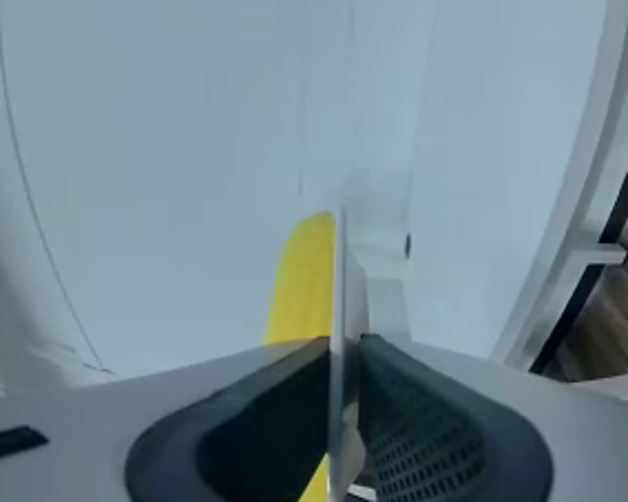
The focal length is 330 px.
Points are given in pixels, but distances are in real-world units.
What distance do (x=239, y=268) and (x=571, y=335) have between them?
135.8cm

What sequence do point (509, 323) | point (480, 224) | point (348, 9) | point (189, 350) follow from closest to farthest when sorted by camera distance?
point (509, 323) < point (480, 224) < point (348, 9) < point (189, 350)

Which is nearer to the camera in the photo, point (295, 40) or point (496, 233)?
point (496, 233)

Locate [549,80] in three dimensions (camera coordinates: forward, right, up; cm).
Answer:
(26.4, 24.3, 16.6)

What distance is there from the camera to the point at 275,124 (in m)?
0.847

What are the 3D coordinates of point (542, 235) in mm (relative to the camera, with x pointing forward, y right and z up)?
(304, 236, 7)

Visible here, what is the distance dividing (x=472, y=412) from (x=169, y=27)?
3.293 ft

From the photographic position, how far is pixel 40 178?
1093mm

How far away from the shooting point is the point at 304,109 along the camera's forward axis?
2.662 feet

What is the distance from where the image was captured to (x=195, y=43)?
29.51 inches

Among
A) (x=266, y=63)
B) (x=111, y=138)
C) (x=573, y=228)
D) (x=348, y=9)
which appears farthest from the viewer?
(x=111, y=138)

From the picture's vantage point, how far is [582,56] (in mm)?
210

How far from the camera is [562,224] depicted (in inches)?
11.35

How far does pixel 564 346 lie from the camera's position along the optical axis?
1235 mm

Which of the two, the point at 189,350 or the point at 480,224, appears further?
the point at 189,350

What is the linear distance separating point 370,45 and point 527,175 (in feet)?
1.851

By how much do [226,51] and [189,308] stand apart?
95.2cm

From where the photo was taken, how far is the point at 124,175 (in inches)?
40.02

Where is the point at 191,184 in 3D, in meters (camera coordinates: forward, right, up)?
(0.992, -0.379, 0.193)

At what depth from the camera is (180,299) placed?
4.231 ft

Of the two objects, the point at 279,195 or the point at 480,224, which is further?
the point at 279,195

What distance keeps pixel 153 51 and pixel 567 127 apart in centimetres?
97.0

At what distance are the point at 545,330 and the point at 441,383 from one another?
1524 millimetres
